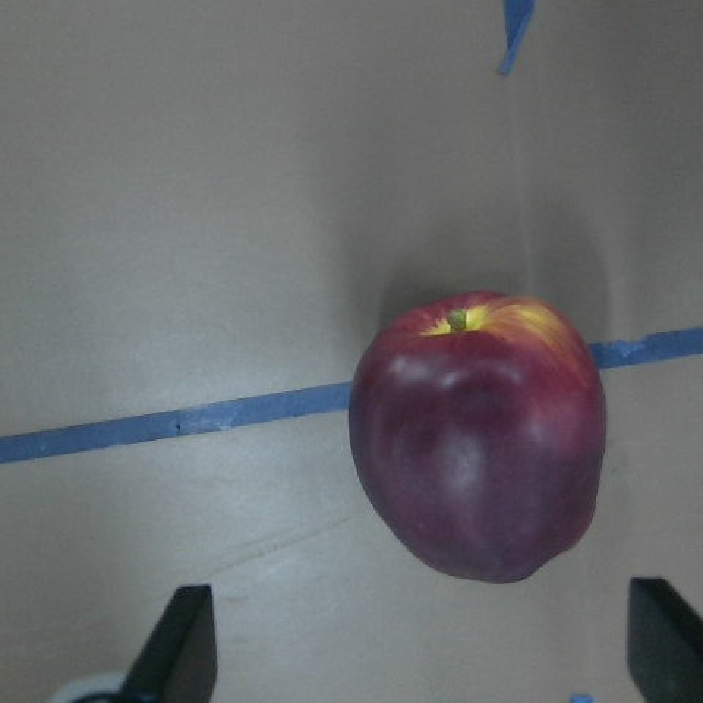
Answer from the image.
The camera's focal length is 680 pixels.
What move in the gripper's own frame would carry the fingertips to the maroon apple? I need it in centimetres. Just the number. Count right and down and forward as positive.
(1.8, -3.8, 2.3)
